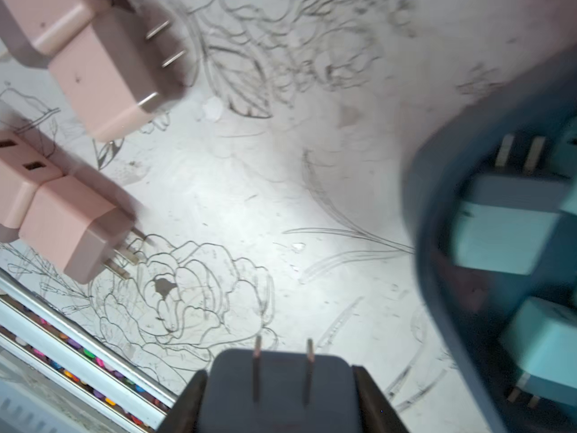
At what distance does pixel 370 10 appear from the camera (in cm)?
14.2

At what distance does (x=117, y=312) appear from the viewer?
210mm

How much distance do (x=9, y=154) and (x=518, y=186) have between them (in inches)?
9.98

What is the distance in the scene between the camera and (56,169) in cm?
17.4

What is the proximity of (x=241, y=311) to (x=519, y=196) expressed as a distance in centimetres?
16.4

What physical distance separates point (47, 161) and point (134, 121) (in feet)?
0.245

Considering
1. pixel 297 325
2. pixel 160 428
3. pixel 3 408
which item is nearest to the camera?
pixel 160 428

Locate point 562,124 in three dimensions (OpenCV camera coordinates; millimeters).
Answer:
(133, -41, 150)

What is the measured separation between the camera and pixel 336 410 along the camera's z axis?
3.03 inches

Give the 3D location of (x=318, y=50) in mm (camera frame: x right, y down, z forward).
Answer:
(15, -76, 149)

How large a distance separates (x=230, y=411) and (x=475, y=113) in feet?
0.537

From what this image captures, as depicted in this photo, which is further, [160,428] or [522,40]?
[522,40]

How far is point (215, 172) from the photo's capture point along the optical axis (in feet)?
0.566

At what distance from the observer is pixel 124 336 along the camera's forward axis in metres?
0.216

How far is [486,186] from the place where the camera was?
0.137 m

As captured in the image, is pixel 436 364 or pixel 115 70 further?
pixel 436 364

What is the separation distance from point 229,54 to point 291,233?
0.096 meters

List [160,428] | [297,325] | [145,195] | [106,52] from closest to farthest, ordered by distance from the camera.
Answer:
1. [160,428]
2. [106,52]
3. [145,195]
4. [297,325]

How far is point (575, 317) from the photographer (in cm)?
17.0

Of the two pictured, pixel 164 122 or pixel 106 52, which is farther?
pixel 164 122

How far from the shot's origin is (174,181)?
0.175 metres

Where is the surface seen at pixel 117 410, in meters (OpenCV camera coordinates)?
(-0.140, 0.147, 0.242)

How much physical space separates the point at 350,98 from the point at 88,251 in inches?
6.32
